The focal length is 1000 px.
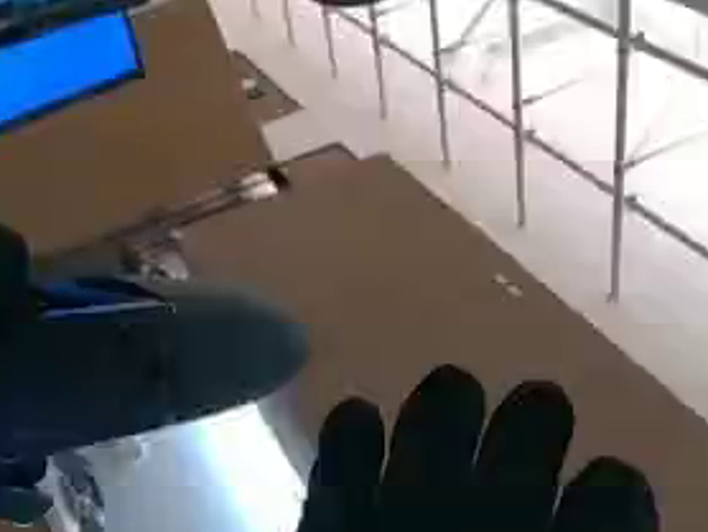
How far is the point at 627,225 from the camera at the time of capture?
12.013 ft

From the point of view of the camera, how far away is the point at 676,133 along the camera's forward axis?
3433 millimetres

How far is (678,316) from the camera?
337.6cm

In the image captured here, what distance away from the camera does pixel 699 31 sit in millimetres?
3216

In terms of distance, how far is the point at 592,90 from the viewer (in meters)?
3.70

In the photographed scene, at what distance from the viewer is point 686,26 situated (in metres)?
3.25
